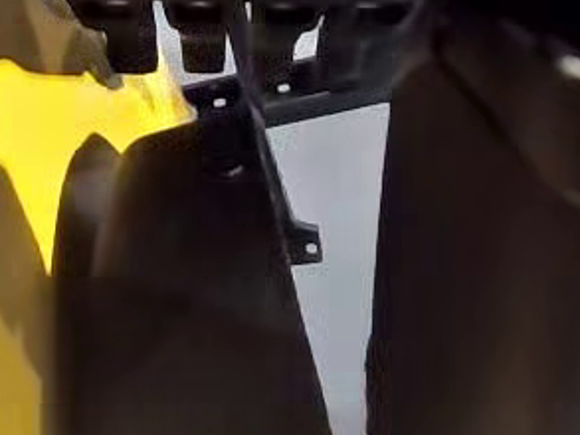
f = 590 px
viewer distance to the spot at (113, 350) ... 10.1cm.
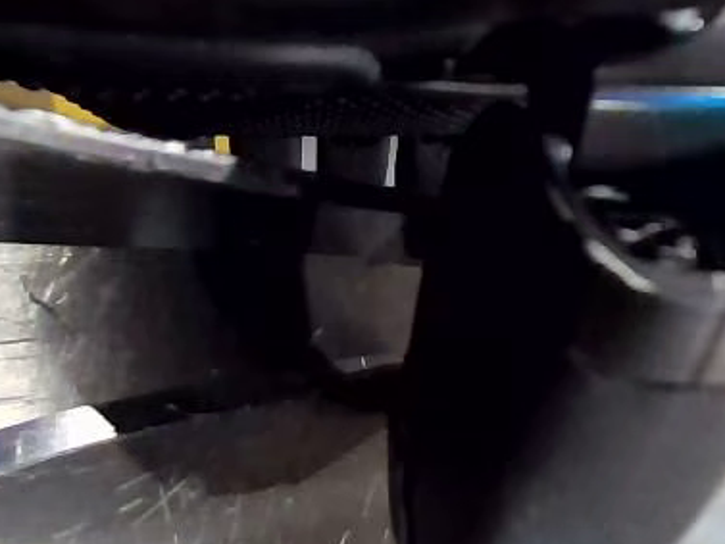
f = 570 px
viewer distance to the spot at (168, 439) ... 8.8cm.
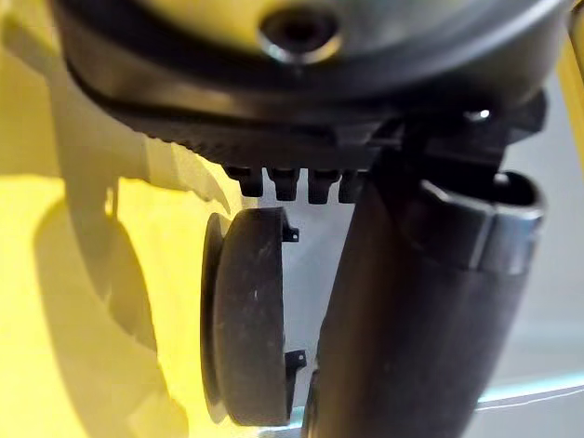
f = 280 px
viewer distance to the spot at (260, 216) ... 16.1cm.
